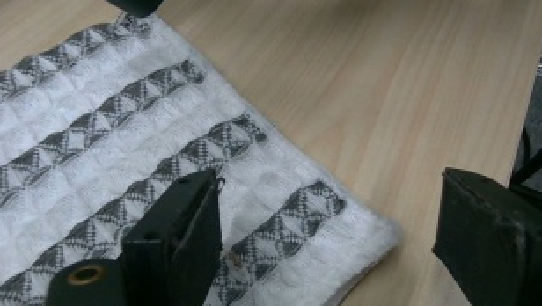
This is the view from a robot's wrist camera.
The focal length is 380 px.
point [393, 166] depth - 131 millimetres
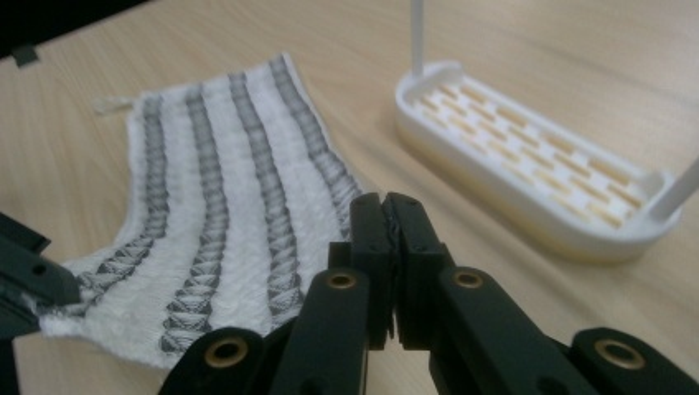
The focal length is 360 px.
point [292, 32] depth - 347 millimetres
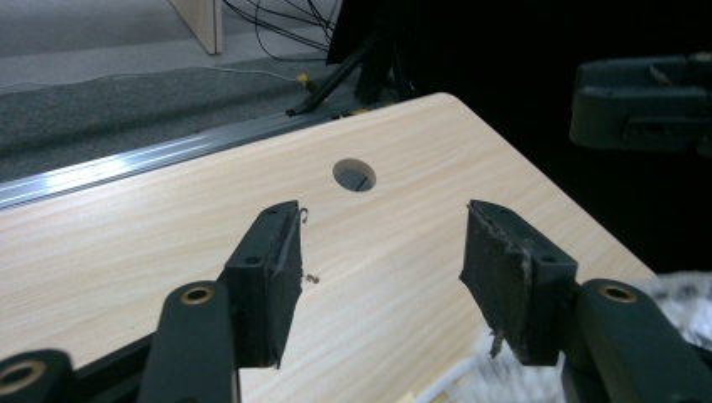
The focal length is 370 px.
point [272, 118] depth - 1326 millimetres
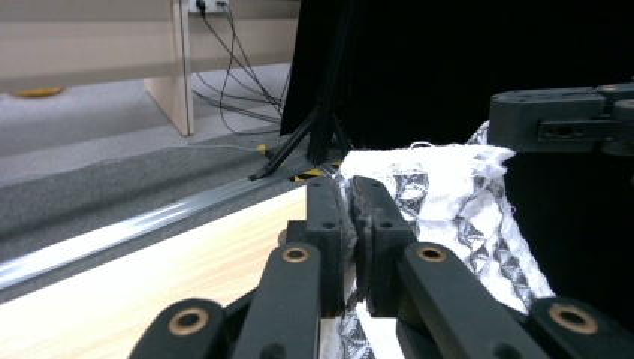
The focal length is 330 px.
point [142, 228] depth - 1128 millimetres
